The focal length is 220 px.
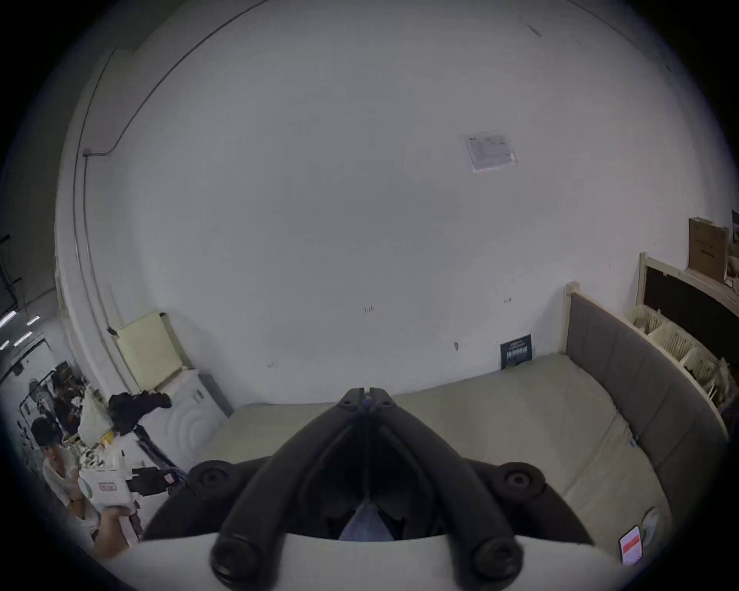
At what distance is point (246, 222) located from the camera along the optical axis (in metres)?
0.874

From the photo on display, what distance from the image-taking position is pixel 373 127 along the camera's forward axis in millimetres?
686

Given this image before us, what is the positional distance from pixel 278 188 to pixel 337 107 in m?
0.427

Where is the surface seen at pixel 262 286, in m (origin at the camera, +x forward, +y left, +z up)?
(0.962, 0.511, 0.046)

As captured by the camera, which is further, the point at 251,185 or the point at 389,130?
the point at 251,185

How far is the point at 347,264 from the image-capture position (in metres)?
0.878

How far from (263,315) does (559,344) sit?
154.1 cm

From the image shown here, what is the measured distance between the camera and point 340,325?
3.178 ft

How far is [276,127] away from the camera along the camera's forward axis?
0.719 metres

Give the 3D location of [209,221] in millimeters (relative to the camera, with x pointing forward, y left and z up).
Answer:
(892, 825, 388)

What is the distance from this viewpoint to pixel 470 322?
890mm

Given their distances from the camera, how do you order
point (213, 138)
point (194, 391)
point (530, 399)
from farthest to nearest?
point (194, 391)
point (213, 138)
point (530, 399)

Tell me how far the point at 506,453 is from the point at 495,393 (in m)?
0.315

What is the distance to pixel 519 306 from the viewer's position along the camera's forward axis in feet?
2.740

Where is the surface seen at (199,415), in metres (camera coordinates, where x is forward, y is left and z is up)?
(0.989, 1.099, -0.772)

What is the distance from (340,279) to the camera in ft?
2.956

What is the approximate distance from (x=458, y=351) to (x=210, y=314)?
4.489 feet

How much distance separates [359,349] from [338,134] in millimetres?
940

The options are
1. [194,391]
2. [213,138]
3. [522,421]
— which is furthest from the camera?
[194,391]

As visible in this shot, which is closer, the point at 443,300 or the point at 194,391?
the point at 443,300

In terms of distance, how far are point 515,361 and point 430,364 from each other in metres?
0.451

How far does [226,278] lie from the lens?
3.209ft

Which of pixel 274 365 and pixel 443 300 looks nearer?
pixel 443 300
